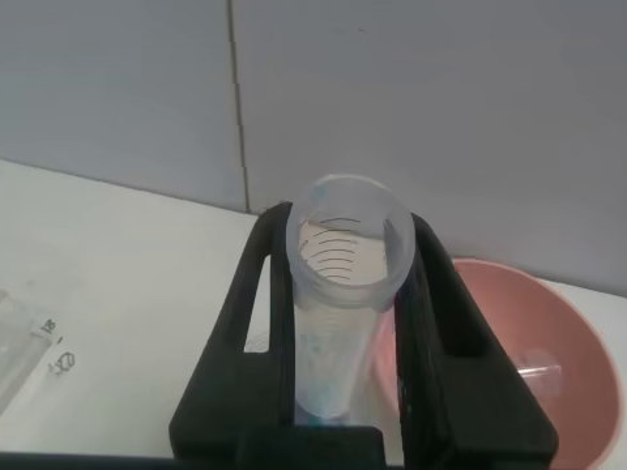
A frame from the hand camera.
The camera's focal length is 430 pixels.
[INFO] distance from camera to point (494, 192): 34 centimeters.
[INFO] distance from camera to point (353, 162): 36 centimeters.
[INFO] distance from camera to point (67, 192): 45 centimeters.
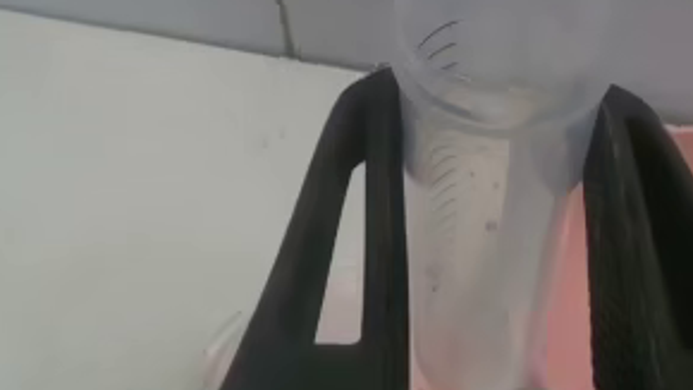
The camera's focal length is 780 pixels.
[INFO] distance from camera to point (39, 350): 35 centimeters.
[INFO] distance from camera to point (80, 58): 44 centimeters.
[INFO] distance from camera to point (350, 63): 42 centimeters.
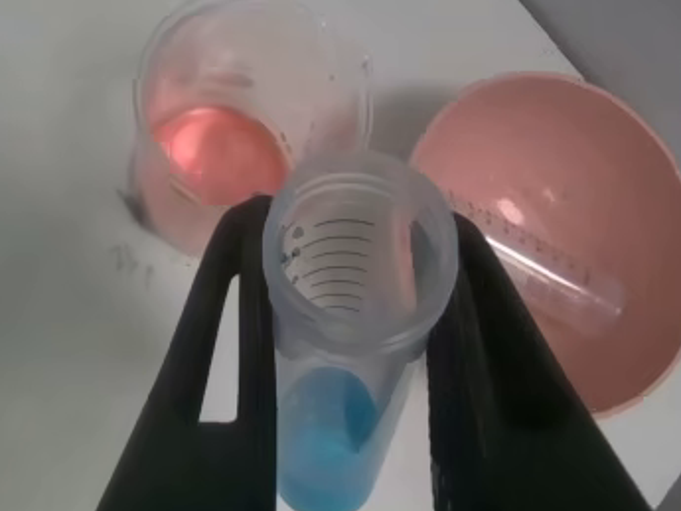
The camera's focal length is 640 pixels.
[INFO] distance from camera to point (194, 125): 30 centimeters.
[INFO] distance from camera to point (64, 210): 28 centimeters.
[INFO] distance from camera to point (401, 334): 10 centimeters.
